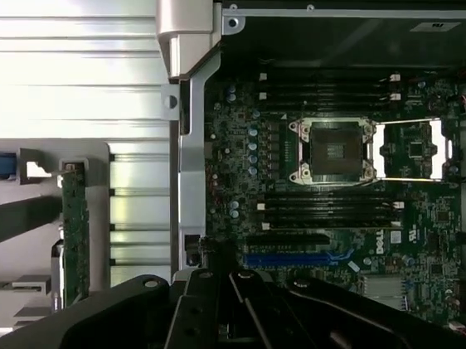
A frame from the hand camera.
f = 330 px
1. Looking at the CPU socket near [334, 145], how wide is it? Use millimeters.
approximately 81 millimeters
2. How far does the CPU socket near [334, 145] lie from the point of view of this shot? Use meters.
approximately 0.356 meters
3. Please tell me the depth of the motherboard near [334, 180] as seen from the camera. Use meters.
approximately 0.355 meters
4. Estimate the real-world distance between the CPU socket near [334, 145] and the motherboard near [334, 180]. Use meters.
approximately 0.038 meters
